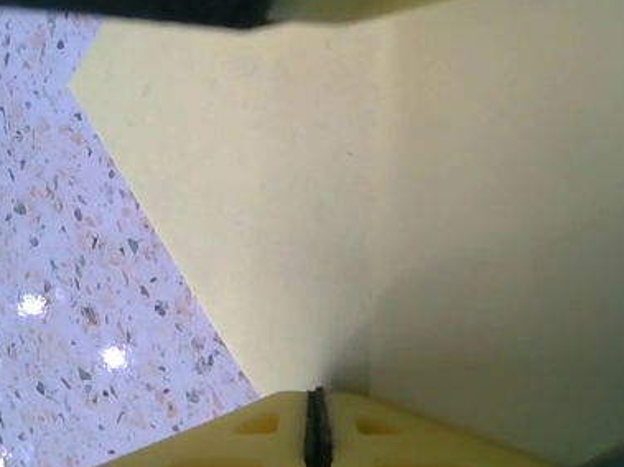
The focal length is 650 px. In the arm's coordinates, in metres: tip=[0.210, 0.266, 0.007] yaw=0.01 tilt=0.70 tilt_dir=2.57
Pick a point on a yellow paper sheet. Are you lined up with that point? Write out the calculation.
Yellow paper sheet: at (527, 212)
Where the gripper would land if it went straight down: (327, 418)
Error right in the picture ≈ 0.028 m
Error up in the picture ≈ 0.034 m
Picture right, in the arm's axes = (cos(yaw), sin(yaw)) = (cos(0.01), sin(0.01)) = (1.000, 0.010)
Picture up, in the arm's axes = (-sin(yaw), cos(yaw)) = (-0.010, 1.000)
Move = error right × picture right + error up × picture up = 0.028 × (1.000, 0.010) + 0.034 × (-0.010, 1.000) = (0.028, 0.034) m
Goal = tip + move = (0.210, 0.266) + (0.028, 0.034) = (0.238, 0.300) m
Length of the move = √(0.028² + 0.034²) = 0.044 m
Lined up (within 0.02 m)? 0.044 ≥ 0.02, so no
